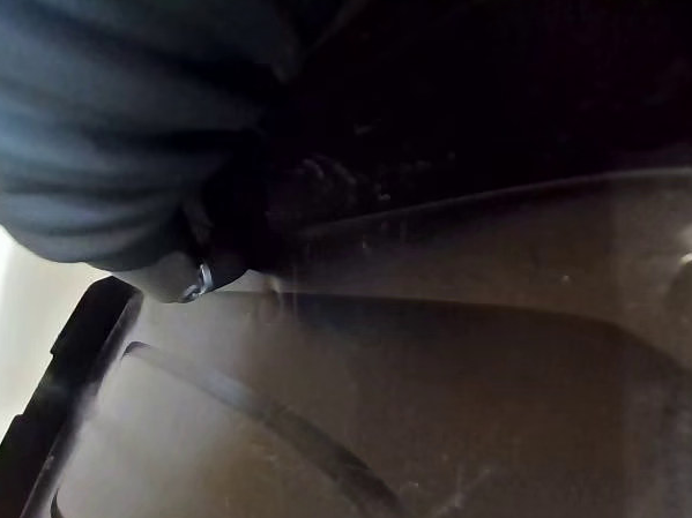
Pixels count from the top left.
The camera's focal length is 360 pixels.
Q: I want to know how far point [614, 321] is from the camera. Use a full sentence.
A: The scene depth at point [614, 321] is 67 millimetres.
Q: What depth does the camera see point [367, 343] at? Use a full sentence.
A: By my estimate, point [367, 343] is 92 millimetres from the camera.
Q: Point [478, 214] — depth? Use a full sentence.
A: Point [478, 214] has a depth from the camera of 85 millimetres.
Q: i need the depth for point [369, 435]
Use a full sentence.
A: The camera is separated from point [369, 435] by 87 millimetres.
